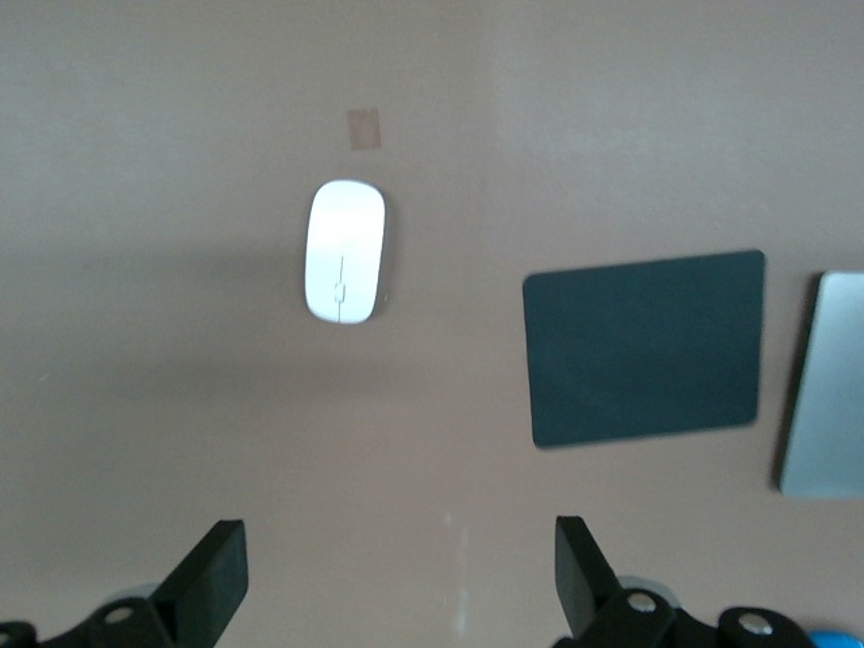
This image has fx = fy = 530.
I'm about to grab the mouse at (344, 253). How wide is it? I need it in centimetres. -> Best guess: 5.9 cm.
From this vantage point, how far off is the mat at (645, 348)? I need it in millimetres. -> 456 mm, roughly.
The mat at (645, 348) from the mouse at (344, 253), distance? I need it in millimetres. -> That's roughly 270 mm.
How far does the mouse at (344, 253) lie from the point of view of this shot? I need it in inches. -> Its depth is about 16.2 in.
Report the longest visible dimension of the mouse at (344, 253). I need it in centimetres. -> That's around 11.5 cm.
